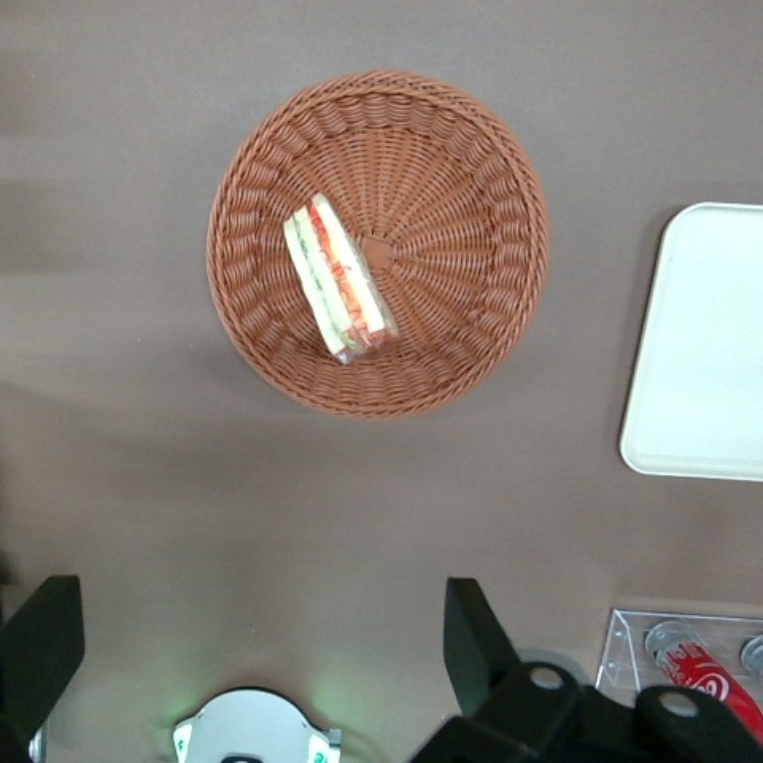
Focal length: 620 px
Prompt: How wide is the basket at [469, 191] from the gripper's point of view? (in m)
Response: 0.291 metres

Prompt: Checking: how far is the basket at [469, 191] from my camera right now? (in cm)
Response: 55.2 centimetres

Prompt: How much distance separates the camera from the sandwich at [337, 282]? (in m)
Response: 0.499 metres

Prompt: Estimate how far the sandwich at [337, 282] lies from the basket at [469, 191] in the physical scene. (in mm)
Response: 160 millimetres

